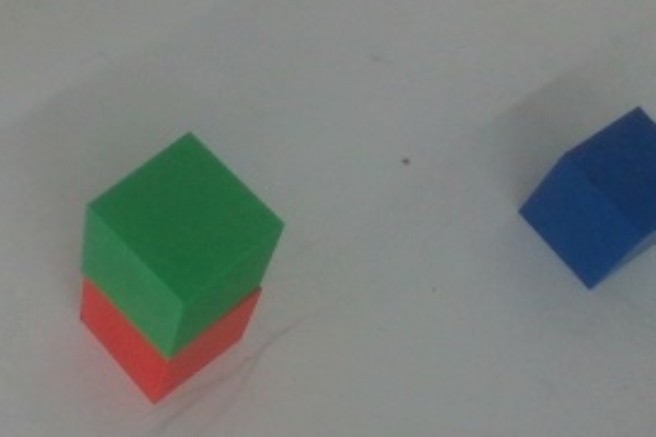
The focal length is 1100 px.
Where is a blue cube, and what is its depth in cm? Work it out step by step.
Pixel: (620, 188)
Edge pixels: (572, 149), (655, 240)
Size in the image = sqrt((655 - 572)**2 + (240 - 149)**2) = 123 px
True size ~ 5.3 cm
Depth = focal length * true size / size in the image = 1100 * 5.3 / 123 = 47.4 cm
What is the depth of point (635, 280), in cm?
52.7
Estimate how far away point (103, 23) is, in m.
0.574
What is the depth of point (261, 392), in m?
0.474
